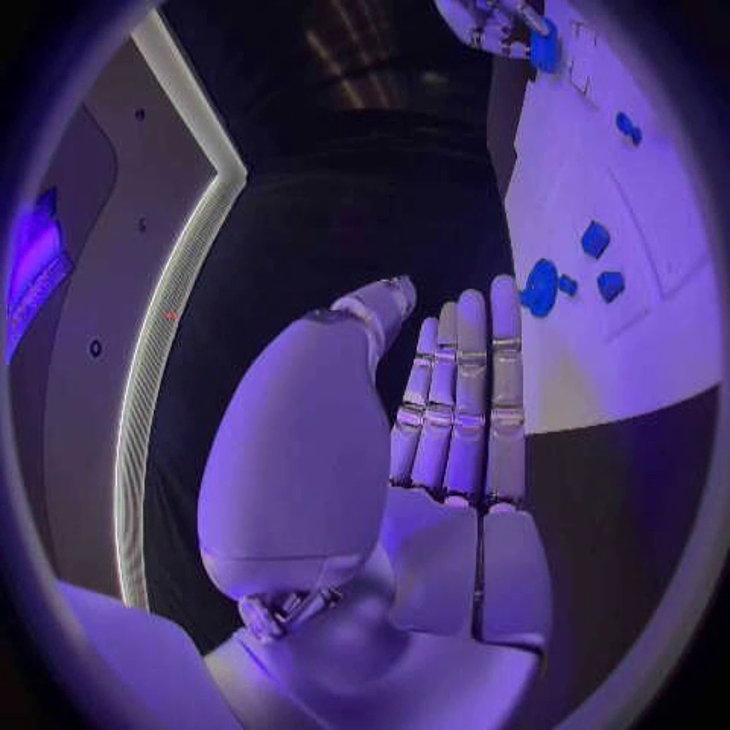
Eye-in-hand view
For this image, determine the depth of point [225, 174]. Answer in centimetres.
Answer:
130.1 centimetres
Depth to point [327, 268], please. Answer in centimetres.
Answer:
86.0 centimetres
What depth would a depth sensor at the camera report for point [294, 282]? Answer in centimetres.
Answer:
88.4 centimetres
From the camera's viewpoint, is point [274, 195] closer in than point [533, 298]?
Answer:
no
What is the true 3D distance from point [274, 195] to point [356, 155]? Answer in centimetres.
Answer:
59.3 centimetres
Please estimate how far point [294, 282] lies from point [234, 238]. Answer in centimetres.
Answer:
74.3 centimetres
So how far is point [225, 174] from point [533, 298]? Answer in centimetres.
Answer:
225.5 centimetres
Find the depth of point [356, 155]. Answer in centimetres.
Answer:
105.5 centimetres
